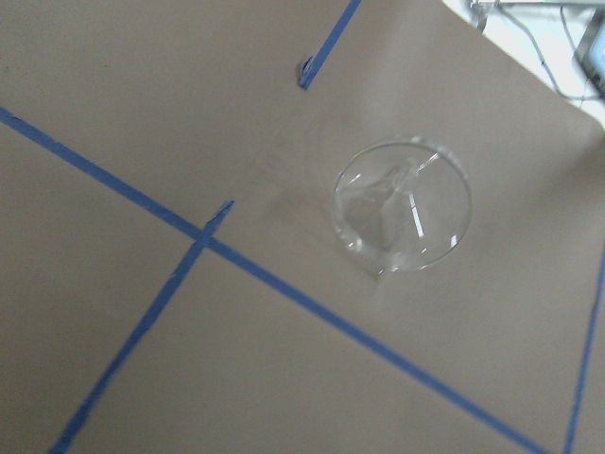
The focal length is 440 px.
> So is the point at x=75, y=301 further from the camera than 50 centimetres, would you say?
No.
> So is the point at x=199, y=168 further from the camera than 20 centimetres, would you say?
Yes.
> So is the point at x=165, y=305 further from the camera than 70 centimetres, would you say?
No.
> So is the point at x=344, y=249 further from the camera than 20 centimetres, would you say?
Yes.
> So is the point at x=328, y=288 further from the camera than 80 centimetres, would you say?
No.
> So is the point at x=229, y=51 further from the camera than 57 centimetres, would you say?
No.
